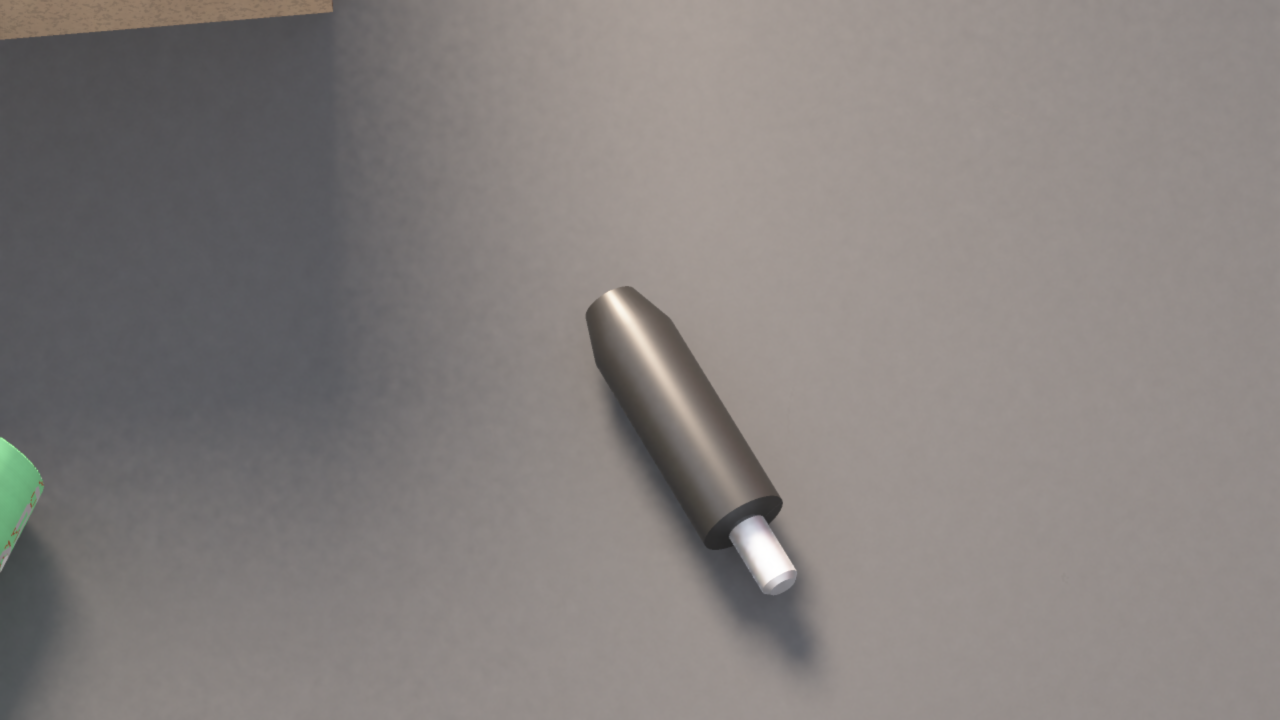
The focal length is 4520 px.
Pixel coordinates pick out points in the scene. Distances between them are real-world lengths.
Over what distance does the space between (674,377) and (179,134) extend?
0.09 meters

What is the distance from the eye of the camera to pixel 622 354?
0.63m

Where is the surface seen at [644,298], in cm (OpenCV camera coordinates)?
(0.1, -0.9, 63.6)

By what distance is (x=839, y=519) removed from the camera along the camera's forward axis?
630mm

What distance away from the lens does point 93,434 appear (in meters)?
0.64

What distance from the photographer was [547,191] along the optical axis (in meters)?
0.65

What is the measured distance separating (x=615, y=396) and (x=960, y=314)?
0.05 meters

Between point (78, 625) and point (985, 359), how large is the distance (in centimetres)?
13.3

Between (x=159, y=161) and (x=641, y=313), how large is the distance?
0.258 ft

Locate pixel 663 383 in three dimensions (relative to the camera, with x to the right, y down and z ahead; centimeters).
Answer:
(0.3, 0.3, 62.6)

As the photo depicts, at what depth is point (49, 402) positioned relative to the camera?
64.2cm

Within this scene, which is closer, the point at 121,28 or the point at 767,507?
the point at 767,507

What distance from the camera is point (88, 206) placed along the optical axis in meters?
0.66

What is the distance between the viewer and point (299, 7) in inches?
26.25

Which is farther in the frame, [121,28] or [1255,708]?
[121,28]

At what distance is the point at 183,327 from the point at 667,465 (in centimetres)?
7.5

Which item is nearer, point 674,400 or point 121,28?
point 674,400

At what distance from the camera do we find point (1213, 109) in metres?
0.66

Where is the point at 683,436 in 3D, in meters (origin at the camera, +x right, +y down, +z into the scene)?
(0.006, 0.011, 0.623)

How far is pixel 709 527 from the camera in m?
0.62
